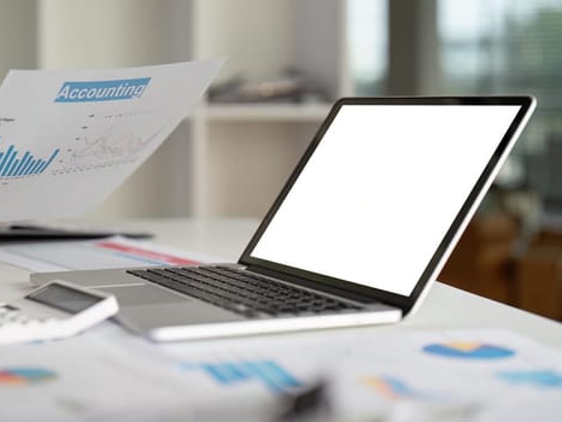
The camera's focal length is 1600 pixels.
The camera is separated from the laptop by 140cm.
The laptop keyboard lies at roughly 133cm from the camera.
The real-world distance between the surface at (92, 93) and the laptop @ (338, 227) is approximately 25cm.
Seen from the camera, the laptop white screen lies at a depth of 137cm.
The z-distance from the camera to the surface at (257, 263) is 147cm.
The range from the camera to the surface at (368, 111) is 146cm.
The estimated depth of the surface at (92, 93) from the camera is 141cm.
